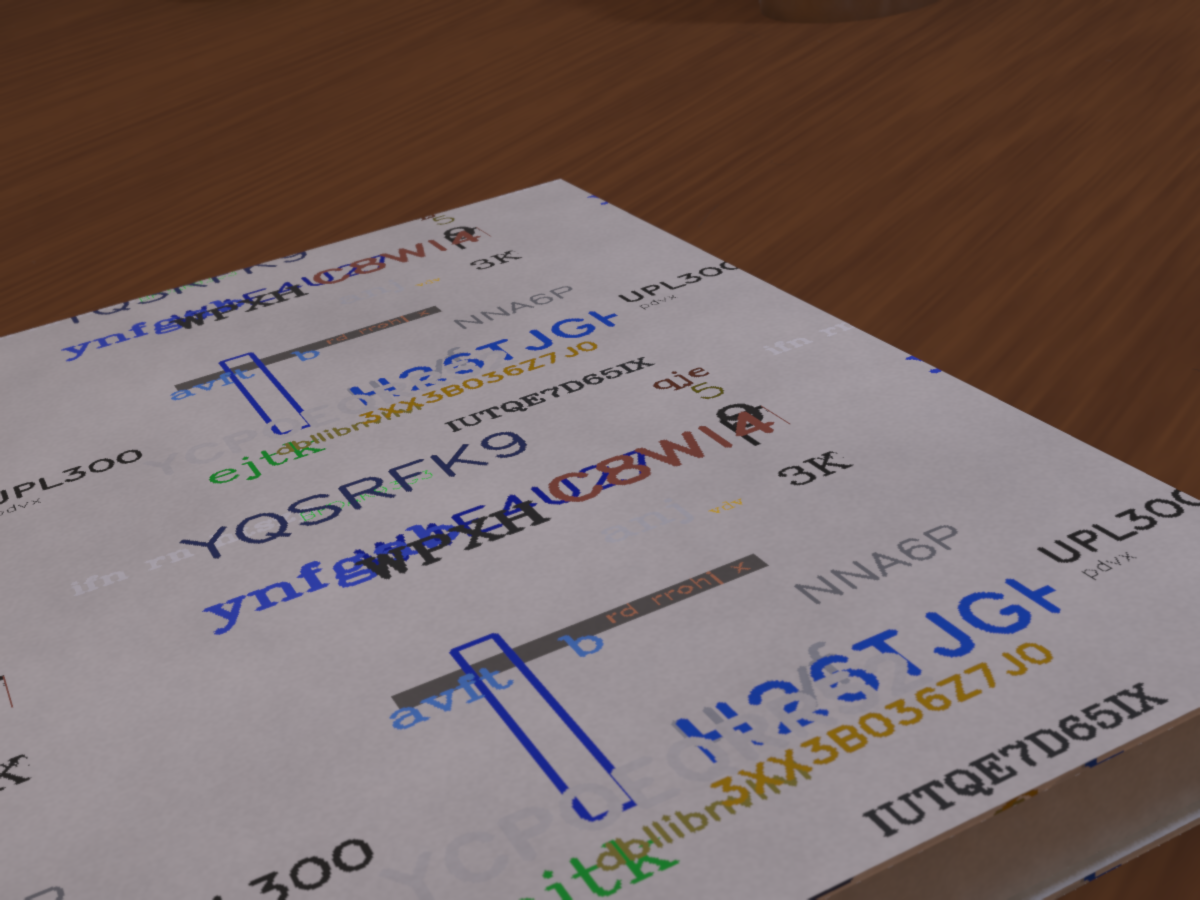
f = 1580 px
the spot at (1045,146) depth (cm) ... 37
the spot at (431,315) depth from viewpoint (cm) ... 29
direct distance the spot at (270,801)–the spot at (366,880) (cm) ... 2
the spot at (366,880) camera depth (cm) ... 15
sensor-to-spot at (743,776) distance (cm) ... 16
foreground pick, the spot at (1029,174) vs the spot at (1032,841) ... spot at (1032,841)
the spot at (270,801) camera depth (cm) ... 17
